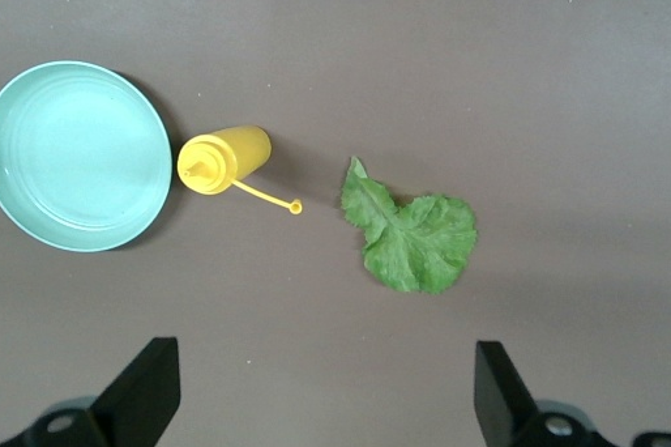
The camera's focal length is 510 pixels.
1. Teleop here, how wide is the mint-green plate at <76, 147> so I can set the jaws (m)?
0.199 m.
